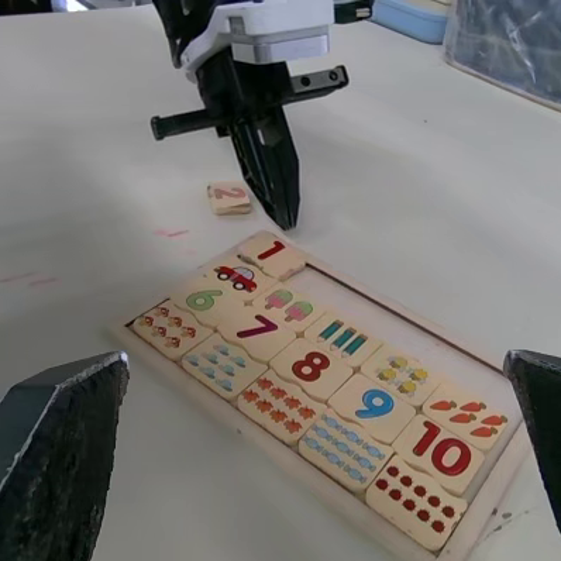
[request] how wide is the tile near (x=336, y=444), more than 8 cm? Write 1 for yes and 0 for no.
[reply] 0
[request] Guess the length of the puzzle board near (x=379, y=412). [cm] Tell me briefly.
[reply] close to 19.3 cm
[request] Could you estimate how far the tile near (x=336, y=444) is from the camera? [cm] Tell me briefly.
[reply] Maybe 24.3 cm.
